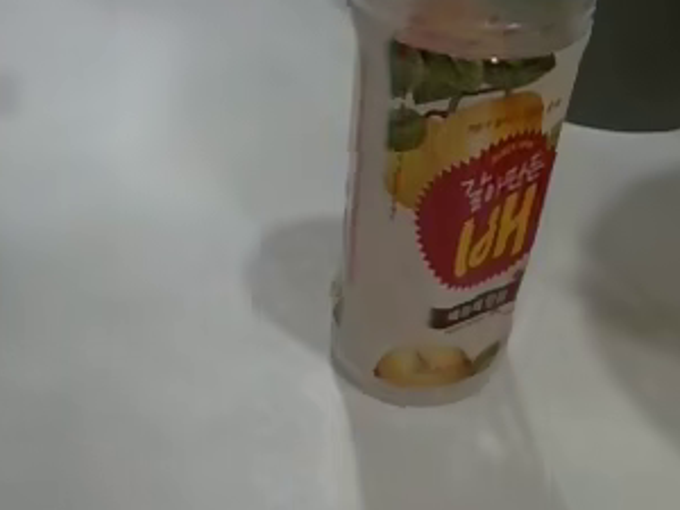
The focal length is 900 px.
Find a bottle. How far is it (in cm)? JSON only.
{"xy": [472, 7], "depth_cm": 21.8}
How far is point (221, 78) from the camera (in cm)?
47.4
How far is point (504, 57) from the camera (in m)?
0.225
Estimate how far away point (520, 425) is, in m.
0.322
